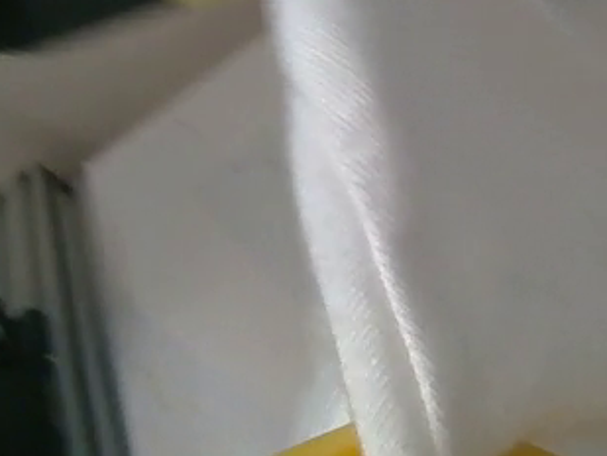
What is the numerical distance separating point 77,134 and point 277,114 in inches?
9.99

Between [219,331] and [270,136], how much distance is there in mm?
163

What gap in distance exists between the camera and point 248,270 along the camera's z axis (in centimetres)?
47.8

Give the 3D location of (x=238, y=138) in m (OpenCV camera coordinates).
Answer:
(-0.047, -0.067, 0.582)

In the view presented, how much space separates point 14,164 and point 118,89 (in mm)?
116

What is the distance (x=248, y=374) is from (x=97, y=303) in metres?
0.169

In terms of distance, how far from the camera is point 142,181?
0.619 meters

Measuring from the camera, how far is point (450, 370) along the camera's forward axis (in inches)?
2.93

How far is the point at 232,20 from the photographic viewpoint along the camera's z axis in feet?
2.392

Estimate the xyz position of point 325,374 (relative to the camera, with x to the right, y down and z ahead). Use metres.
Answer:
(0.012, 0.072, 0.392)

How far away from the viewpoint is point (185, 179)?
1.921 feet

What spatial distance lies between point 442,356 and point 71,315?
0.510 metres

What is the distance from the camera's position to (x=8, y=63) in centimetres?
68.8

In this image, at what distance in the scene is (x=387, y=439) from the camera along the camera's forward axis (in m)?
0.072

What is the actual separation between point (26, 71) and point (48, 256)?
7.04 inches

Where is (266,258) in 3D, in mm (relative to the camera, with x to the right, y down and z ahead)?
(-21, 18, 477)

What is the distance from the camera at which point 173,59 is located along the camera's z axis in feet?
2.399

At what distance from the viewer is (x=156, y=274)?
530mm
